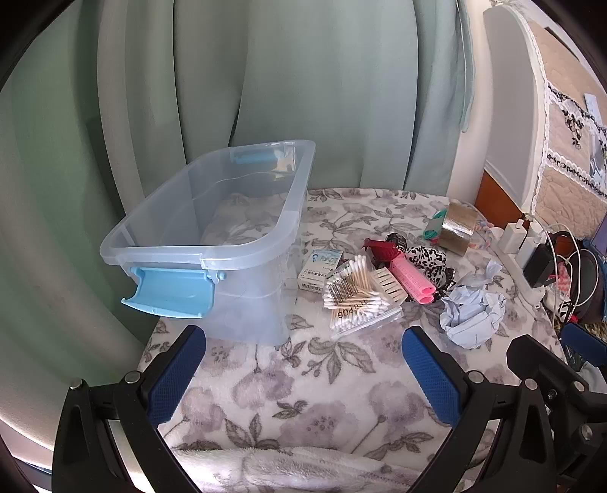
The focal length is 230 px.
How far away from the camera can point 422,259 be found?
10.99 inches

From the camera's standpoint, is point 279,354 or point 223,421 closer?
point 223,421

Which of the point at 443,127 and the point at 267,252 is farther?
the point at 443,127

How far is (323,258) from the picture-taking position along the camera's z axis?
1.110ft

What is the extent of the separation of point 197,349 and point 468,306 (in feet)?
0.872

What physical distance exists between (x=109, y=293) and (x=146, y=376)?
0.412m

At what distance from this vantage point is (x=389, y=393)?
0.674ft

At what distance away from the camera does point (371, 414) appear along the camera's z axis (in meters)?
0.191

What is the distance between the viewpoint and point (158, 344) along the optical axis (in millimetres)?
269

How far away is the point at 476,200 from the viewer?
0.469m

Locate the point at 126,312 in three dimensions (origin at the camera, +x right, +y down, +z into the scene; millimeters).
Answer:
(-366, 109, 378)

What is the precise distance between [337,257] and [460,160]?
44.9cm

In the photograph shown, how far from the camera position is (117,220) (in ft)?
1.048

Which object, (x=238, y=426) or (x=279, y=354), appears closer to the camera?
(x=238, y=426)

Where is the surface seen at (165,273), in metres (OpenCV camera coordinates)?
(-0.117, 0.011, 0.174)

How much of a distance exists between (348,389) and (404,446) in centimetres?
9.1

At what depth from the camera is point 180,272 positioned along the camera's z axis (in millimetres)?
169
